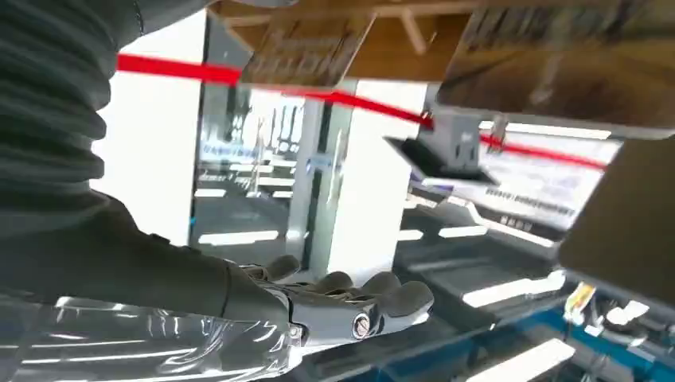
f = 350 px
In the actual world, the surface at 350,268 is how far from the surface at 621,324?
2.57 meters.
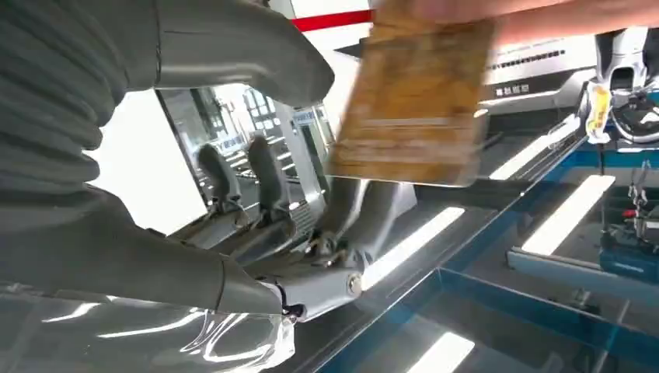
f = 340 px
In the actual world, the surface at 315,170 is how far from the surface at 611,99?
2.91 meters.
